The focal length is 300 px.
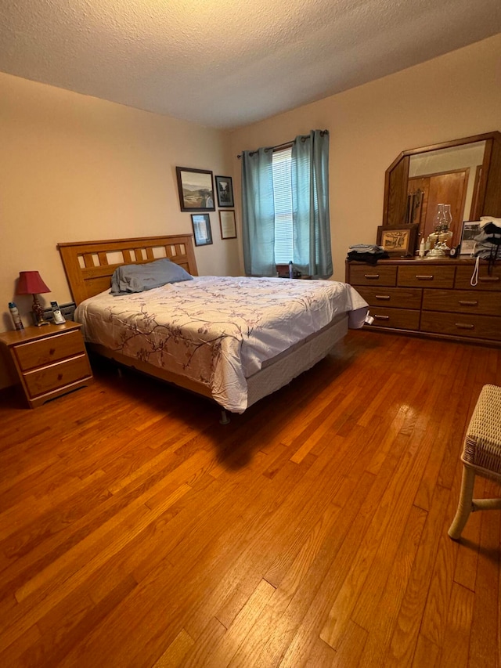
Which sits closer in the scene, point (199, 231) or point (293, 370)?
point (293, 370)

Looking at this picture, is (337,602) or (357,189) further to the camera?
(357,189)

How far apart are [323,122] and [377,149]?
702 millimetres

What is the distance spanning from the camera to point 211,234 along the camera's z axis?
404 centimetres

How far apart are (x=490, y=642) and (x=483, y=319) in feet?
7.88

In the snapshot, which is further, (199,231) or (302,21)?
(199,231)

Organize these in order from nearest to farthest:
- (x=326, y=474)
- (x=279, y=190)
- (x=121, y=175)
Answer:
(x=326, y=474), (x=121, y=175), (x=279, y=190)

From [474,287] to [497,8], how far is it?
189cm

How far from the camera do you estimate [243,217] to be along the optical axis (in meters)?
4.14

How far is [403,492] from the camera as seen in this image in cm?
133

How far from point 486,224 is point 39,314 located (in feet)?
12.4

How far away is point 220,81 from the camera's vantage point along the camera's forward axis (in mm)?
2625

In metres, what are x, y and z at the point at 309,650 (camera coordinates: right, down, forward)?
(0.17, 0.92, 0.86)

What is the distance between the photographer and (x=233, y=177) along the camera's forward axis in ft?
13.7

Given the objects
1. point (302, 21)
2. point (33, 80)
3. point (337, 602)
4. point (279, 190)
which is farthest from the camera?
point (279, 190)

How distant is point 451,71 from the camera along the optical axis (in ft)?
8.32

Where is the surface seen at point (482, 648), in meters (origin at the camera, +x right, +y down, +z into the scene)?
(0.66, 0.89, 0.83)

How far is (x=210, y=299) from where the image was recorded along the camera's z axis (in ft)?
7.70

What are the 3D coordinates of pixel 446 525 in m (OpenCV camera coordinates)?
(0.78, 0.76, 1.17)

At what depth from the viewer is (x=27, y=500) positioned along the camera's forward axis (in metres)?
1.44

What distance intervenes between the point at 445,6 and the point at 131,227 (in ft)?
9.88

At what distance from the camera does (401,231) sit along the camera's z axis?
9.87ft

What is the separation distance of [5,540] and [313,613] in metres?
1.27
